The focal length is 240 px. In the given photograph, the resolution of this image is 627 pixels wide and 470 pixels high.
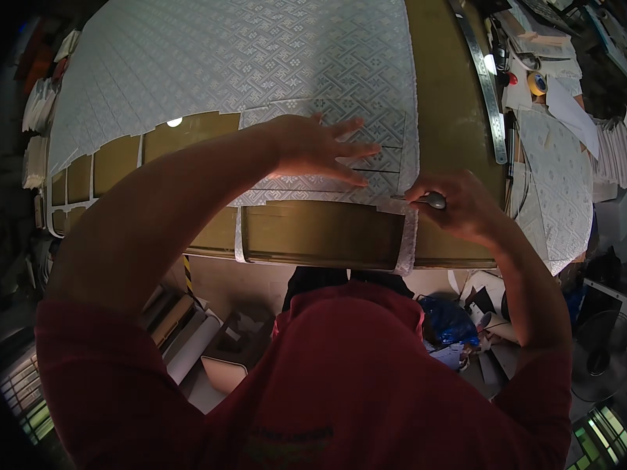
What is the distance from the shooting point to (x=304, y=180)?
1.230 feet

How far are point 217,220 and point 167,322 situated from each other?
1.33m

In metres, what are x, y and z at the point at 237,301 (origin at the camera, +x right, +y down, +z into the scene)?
(-0.521, 0.449, 1.536)

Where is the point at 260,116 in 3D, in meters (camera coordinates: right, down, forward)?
(-0.093, -0.199, 0.366)

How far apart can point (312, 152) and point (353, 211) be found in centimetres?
12.8

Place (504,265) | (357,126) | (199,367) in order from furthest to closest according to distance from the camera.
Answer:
1. (199,367)
2. (357,126)
3. (504,265)

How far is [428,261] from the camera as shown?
14.51 inches

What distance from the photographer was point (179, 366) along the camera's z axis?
110.4 cm

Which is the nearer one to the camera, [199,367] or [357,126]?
[357,126]

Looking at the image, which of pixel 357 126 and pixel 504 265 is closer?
pixel 504 265

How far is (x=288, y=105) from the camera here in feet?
1.16

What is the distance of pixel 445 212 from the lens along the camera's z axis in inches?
9.74

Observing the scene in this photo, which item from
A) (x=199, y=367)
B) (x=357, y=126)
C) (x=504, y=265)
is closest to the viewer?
(x=504, y=265)

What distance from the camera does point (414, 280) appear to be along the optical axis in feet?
4.23

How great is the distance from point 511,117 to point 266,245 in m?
0.53

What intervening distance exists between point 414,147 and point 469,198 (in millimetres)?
154

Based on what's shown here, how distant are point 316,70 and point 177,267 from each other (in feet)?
5.42

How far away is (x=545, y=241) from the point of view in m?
0.32

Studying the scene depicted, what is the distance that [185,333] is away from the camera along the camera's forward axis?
4.428ft

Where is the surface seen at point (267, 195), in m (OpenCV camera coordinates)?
(-0.076, -0.065, 0.390)

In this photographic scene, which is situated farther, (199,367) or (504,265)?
(199,367)

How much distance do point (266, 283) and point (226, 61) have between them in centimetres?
130.5

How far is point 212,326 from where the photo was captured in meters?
1.47
